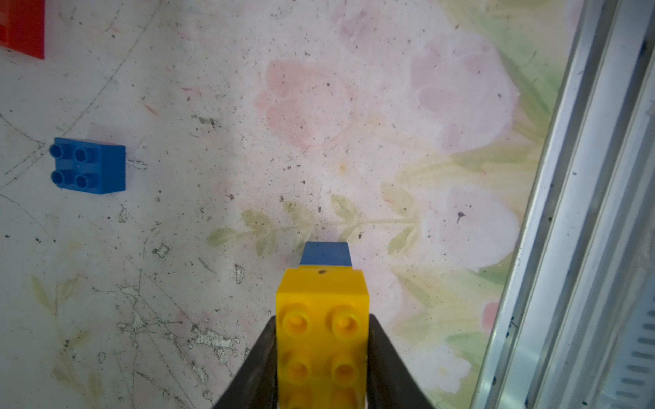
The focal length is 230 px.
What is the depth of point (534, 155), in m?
0.16
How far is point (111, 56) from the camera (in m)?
0.16
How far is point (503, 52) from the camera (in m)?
0.15
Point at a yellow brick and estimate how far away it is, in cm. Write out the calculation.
Position in the image: (321, 299)
Opposite edges: (276, 337), (367, 337)
Span in pixels = 367 − 276 = 91 px
Real span ≈ 3.0 cm
Depth = focal length × real span ÷ span in pixels = 230 × 3.0 ÷ 91 = 7.6 cm
